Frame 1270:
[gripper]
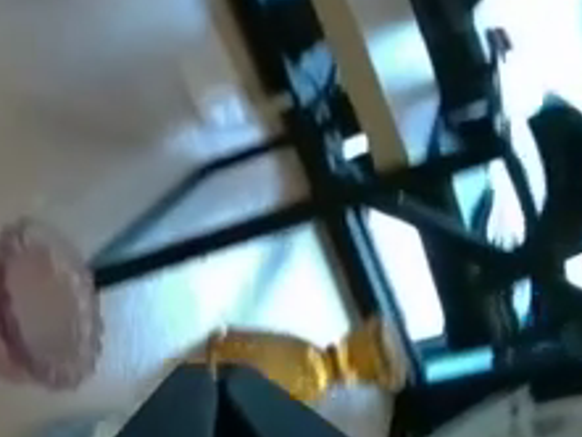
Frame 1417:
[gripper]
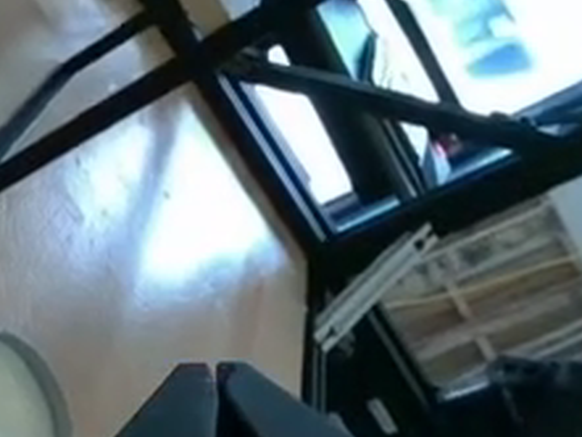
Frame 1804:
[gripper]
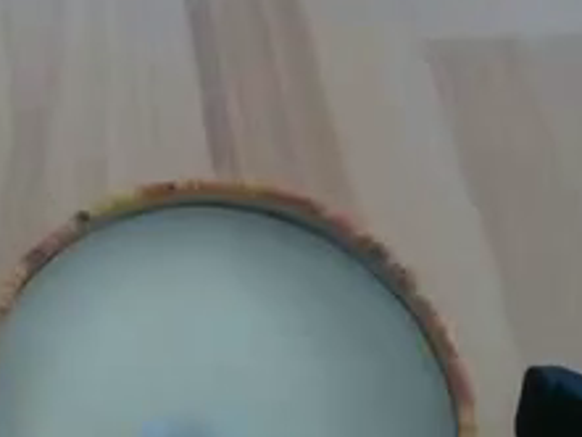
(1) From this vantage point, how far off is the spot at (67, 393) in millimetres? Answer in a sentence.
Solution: The camera is 100 mm from the spot at (67, 393).
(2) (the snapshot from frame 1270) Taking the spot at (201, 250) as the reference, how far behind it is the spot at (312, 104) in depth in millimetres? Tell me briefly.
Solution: 387 mm more distance.
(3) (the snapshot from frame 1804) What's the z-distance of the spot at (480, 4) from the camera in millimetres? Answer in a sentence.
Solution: That's 202 mm.
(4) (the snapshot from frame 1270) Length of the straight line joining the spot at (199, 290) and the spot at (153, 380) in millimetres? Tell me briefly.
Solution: About 85 mm apart.
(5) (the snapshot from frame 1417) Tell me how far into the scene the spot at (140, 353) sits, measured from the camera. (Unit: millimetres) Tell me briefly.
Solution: Maybe 445 mm.
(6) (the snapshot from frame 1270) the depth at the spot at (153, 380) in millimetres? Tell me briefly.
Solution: About 399 mm.
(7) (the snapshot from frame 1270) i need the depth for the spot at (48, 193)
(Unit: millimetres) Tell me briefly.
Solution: Approximately 358 mm.
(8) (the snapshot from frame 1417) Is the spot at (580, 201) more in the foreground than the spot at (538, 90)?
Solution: yes
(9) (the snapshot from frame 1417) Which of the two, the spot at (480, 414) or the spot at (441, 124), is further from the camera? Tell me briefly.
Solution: Looks like the spot at (480, 414).
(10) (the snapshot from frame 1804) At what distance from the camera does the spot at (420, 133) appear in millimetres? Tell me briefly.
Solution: 177 mm.
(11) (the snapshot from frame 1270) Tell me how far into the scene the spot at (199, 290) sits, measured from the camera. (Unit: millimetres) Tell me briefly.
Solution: Around 475 mm.
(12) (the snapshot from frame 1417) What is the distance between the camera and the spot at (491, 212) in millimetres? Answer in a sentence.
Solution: I'd say 775 mm.
